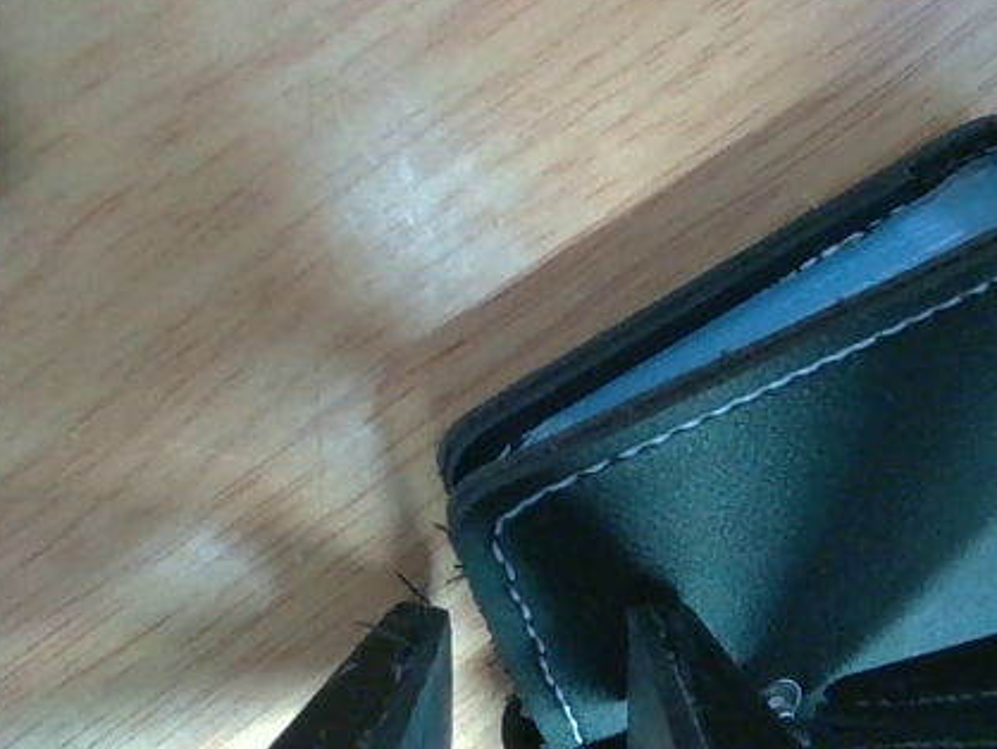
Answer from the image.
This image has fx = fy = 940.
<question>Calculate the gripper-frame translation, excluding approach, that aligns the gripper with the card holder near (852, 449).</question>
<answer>1.2 in right, 0.8 in up</answer>
